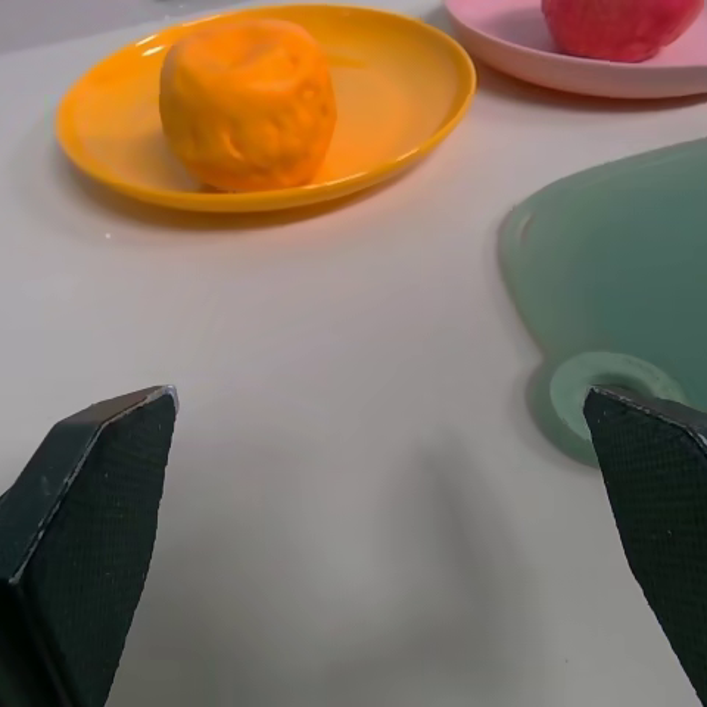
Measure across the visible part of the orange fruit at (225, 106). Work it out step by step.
True span ≈ 6.6 cm
Edges: (159, 109), (334, 102)
Apparent span = sqrt((334 - 159)^2 + (109 - 102)^2) = 175 px
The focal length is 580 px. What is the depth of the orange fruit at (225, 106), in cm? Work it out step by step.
Depth = focal length * true span / apparent span = 580 * 6.6 / 175 = 21.9 cm
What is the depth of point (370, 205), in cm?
23.8
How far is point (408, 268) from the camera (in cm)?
21.0
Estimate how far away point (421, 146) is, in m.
0.235
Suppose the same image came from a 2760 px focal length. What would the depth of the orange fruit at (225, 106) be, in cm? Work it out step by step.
Depth = focal length * true span / apparent span = 2760 * 6.6 / 175 = 104.1 cm
